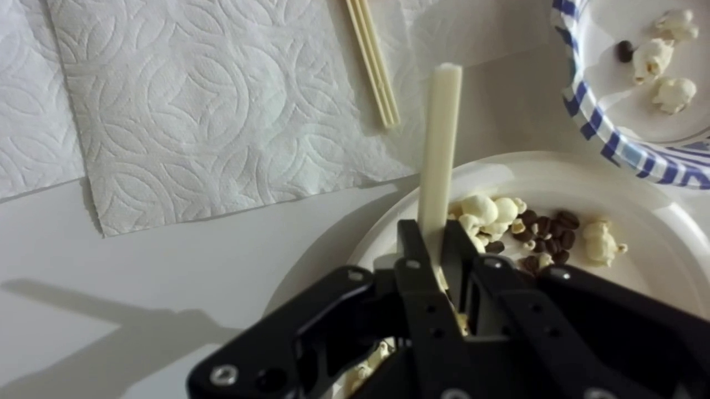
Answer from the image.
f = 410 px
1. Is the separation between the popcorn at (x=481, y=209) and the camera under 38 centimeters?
Yes.
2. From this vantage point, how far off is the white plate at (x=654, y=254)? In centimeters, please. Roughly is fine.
22 centimeters.
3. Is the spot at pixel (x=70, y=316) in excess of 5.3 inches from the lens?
Yes.
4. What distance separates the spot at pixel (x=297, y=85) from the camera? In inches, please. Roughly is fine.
8 inches.
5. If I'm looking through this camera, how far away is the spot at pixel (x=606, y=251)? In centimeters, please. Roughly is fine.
21 centimeters.
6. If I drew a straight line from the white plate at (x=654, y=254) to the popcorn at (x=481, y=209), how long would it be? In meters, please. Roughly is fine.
0.10 meters.
